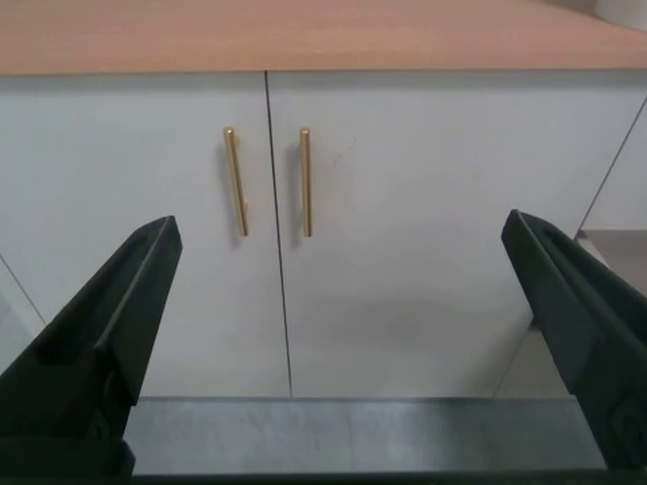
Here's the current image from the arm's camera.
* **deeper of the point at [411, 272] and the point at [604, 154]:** The point at [411, 272].
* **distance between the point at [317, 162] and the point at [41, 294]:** 0.454 meters.
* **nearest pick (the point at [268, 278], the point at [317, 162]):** The point at [317, 162].
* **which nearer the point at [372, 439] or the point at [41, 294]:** The point at [41, 294].
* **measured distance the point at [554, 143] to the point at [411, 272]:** 0.222 meters.
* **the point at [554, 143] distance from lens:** 0.451 meters.
